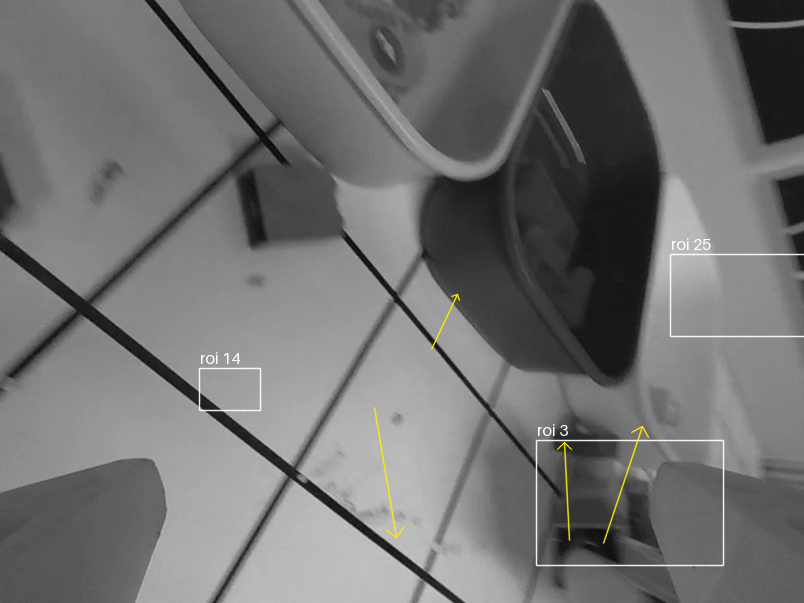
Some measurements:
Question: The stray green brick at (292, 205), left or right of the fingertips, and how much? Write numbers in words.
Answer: Left two inches.

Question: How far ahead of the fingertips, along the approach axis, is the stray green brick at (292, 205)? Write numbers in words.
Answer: Five inches.

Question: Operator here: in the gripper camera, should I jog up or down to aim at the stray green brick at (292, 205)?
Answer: Up.

